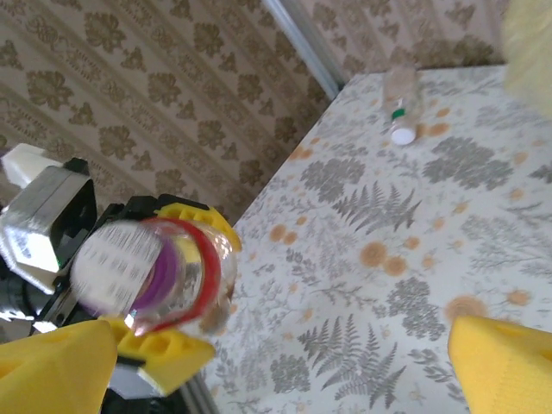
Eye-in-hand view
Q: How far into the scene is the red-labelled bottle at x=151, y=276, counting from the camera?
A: 13.0 cm
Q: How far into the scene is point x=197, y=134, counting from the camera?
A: 73.6 cm
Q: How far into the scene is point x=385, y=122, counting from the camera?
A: 64.3 cm
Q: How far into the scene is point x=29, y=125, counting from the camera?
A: 57.4 cm
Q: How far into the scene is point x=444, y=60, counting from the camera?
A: 62.4 cm
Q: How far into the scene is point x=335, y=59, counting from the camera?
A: 81.8 cm
